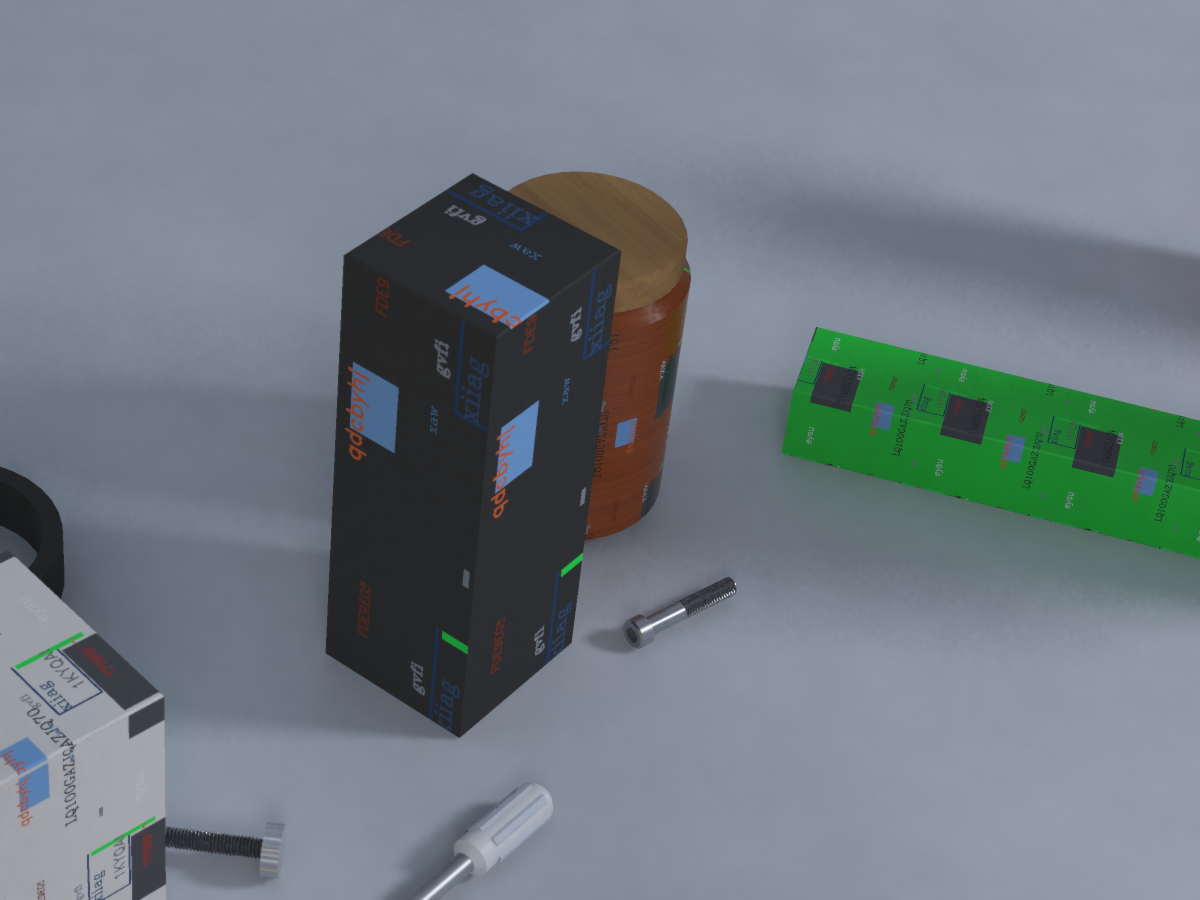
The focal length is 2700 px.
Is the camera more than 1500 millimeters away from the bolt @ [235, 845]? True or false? false
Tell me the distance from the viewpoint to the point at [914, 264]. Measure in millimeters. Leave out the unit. 1276
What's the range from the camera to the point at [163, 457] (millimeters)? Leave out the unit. 1118
